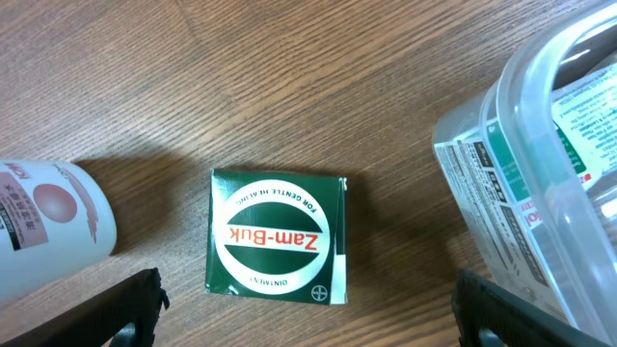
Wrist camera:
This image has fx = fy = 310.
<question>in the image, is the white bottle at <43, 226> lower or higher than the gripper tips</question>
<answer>higher</answer>
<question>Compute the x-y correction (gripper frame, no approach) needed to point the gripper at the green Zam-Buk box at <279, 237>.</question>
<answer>left: 1.4 centimetres and down: 2.2 centimetres</answer>
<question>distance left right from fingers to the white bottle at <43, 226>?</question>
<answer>left: 11.6 centimetres</answer>
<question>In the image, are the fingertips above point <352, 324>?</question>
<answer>yes</answer>
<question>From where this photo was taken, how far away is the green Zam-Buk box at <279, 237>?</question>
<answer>15.1 centimetres</answer>
